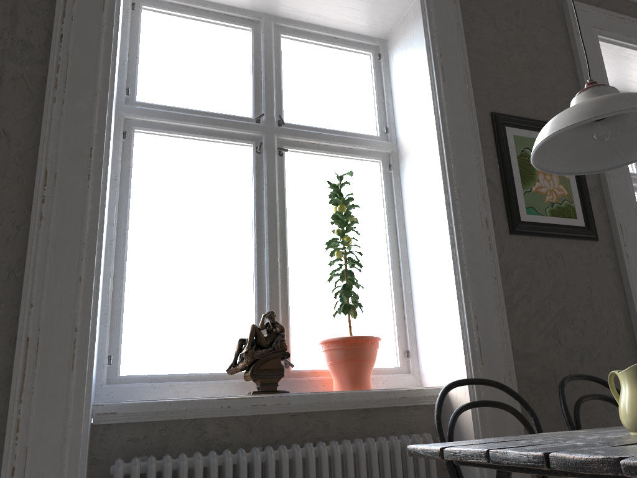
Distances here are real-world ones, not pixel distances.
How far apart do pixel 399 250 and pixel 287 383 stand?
0.85m

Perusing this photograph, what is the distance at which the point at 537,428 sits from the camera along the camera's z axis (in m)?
1.91

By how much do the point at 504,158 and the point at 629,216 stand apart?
75cm

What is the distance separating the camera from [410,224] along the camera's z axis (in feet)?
8.73

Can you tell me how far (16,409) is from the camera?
5.08 ft

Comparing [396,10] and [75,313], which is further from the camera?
[396,10]

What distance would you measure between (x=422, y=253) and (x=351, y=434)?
864mm

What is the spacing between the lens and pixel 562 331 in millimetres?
2414

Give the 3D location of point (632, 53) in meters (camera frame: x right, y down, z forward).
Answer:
(1.73, -1.11, 3.30)

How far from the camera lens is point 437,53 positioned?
8.55 ft

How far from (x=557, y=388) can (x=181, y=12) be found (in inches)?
94.9

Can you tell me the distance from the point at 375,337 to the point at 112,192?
47.8 inches

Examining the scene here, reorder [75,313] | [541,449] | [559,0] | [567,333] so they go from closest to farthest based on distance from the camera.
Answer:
[541,449], [75,313], [567,333], [559,0]

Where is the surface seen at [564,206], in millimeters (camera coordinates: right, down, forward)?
(1065, -154, 2641)

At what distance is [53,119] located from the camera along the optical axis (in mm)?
1830

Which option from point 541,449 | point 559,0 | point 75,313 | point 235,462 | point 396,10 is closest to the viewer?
point 541,449

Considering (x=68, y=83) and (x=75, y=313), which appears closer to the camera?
(x=75, y=313)

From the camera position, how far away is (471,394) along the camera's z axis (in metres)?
2.15

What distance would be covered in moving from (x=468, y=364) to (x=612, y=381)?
2.46ft

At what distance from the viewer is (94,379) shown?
180 cm

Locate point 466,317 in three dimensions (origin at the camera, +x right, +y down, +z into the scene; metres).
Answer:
(0.50, 0.32, 2.22)

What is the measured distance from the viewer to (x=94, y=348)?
1.70 metres

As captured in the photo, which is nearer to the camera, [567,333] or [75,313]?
[75,313]
